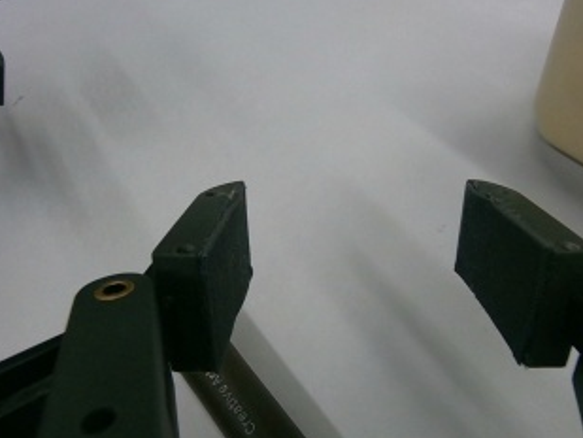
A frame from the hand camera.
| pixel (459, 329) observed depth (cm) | 13.9 |
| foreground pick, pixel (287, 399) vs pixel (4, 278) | pixel (287, 399) |
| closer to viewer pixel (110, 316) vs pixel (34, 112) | pixel (110, 316) |
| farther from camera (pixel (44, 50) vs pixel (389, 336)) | pixel (44, 50) |
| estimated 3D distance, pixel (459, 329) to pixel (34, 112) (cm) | 27.4 |
